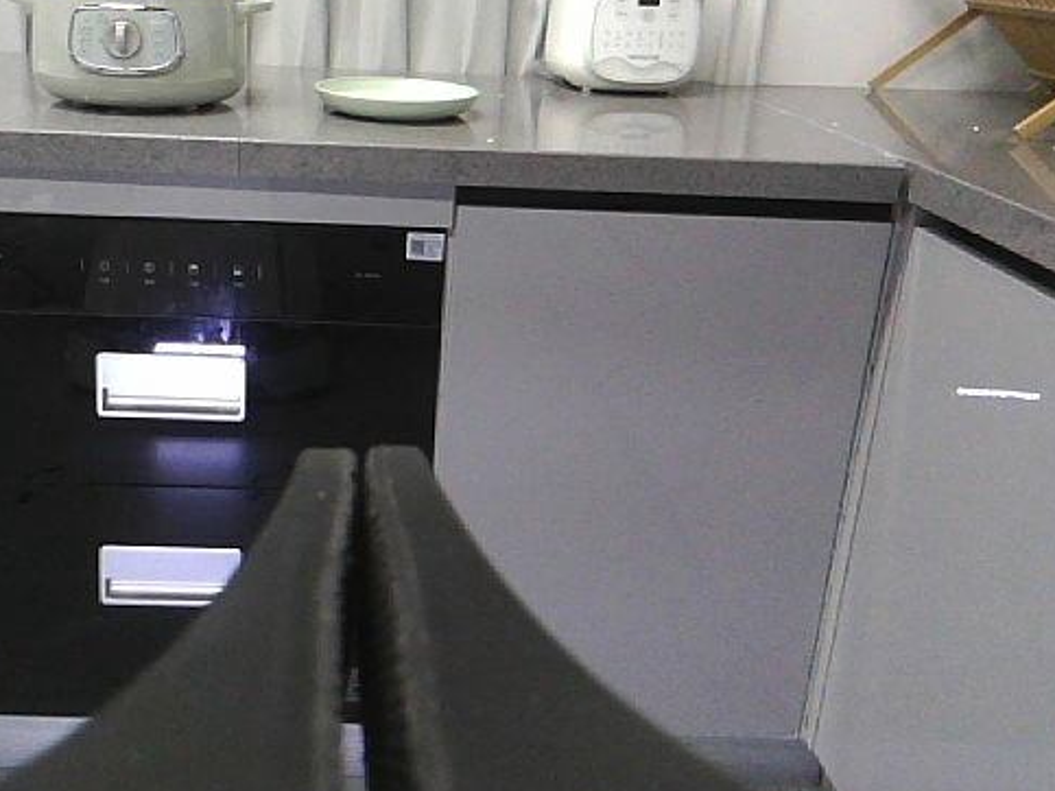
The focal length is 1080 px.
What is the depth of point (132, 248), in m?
1.155
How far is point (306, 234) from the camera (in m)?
1.155
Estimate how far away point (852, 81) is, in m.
1.732
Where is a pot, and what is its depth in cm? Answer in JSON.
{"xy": [119, 49], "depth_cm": 124.1}
